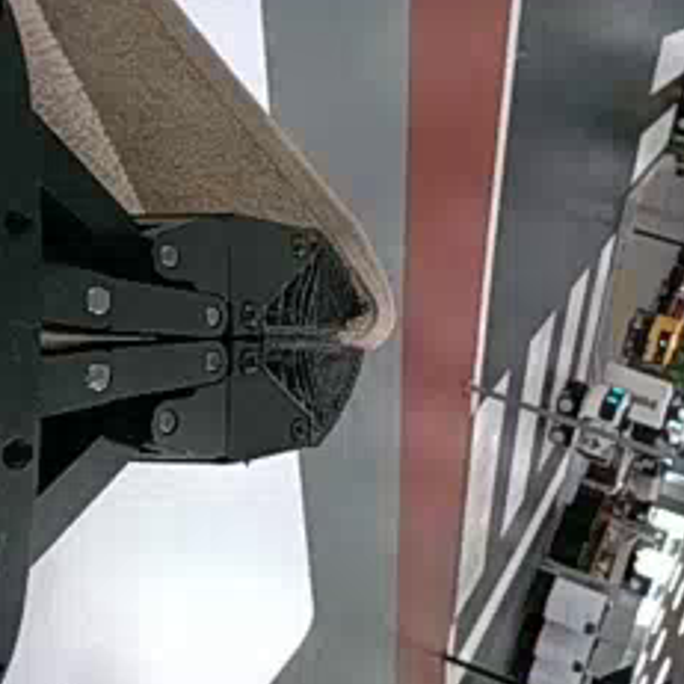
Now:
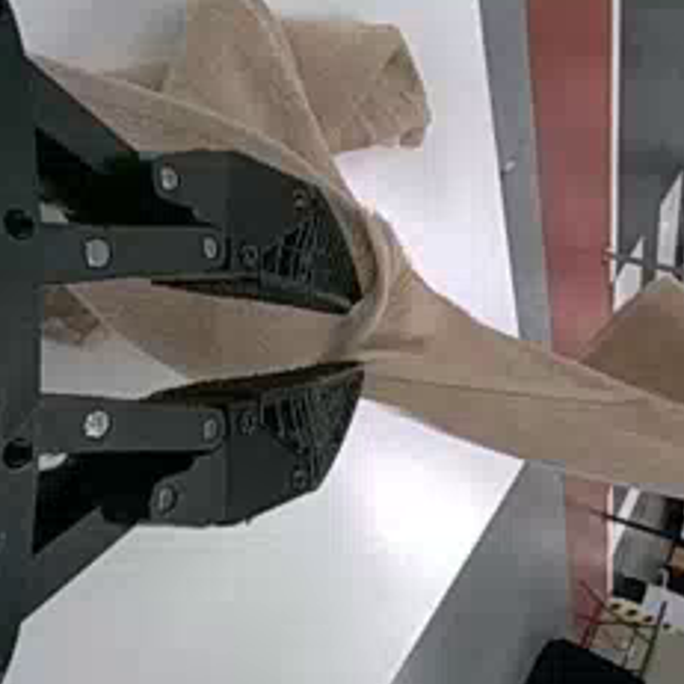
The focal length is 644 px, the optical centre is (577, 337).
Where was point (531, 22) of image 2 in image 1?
[412, 169]
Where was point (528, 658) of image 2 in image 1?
out of view
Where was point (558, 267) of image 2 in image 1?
[415, 396]
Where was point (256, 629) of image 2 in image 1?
out of view
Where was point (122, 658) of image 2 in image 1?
out of view
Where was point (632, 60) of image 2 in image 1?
[512, 208]
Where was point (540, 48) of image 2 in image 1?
[419, 193]
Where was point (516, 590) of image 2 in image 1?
out of view
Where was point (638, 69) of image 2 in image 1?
[518, 217]
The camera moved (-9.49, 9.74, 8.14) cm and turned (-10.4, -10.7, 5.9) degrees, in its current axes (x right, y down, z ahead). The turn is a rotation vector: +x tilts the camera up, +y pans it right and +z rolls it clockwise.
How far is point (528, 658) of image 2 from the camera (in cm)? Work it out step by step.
Same point in image 1: out of view, so can't triangulate
Depth: about 457.4 cm
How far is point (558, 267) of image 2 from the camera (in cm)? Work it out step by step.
Same point in image 1: (415, 396)
Lens distortion: small
Corrected for the turn = (415, 396) rotated by (10.4, 10.7, -5.9) degrees = (540, 288)
Shift in y = 288 - 267 = 21 px
Pixels from centre = 288 - 337 = -49 px
Depth = (focal length * move down - pixels from centre * move ahead) / shift = (644 * 9.74 - (-49) * 8.14) / 21 = (6272.56 - (-398.86)) / 21 = 6671.42 / 21 = 317.7 cm
